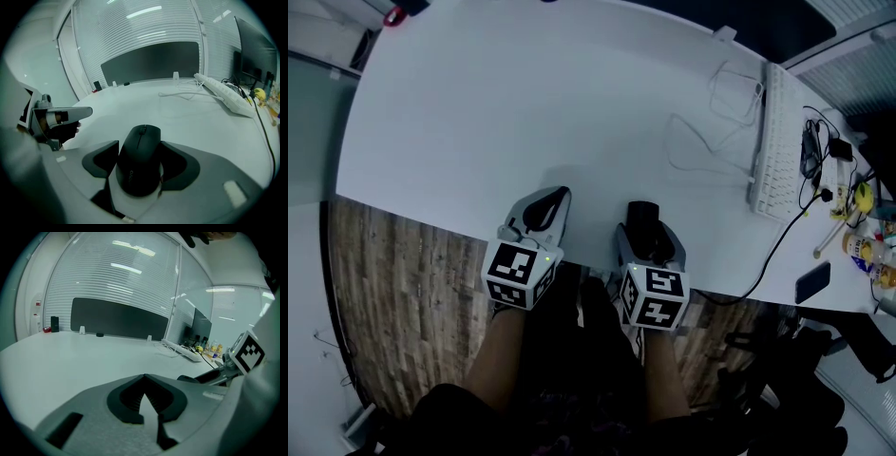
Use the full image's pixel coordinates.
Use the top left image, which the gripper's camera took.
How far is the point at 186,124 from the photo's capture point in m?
0.125

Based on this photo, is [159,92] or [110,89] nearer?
[159,92]

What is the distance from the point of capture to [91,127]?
19.4 cm

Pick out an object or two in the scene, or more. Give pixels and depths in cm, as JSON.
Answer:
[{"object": "mouse", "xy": [139, 164], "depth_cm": 7.3}]

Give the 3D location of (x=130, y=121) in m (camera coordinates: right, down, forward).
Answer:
(-0.025, 0.030, 0.178)

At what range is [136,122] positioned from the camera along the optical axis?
0.168 meters

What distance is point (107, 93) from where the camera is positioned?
490mm

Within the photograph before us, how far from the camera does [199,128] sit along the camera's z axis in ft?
0.354

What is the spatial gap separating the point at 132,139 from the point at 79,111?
0.408 ft

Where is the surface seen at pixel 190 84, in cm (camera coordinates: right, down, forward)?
(26.6, -13.4, 28.7)

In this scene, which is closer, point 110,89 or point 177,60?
point 177,60

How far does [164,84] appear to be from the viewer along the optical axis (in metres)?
0.356

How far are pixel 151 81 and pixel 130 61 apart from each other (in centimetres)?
21.8

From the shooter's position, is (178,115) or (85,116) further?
(178,115)

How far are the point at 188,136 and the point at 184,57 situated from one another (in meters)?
0.449

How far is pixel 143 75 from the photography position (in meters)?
0.462

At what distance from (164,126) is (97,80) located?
2.579 feet

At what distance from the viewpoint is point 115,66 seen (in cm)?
47.4
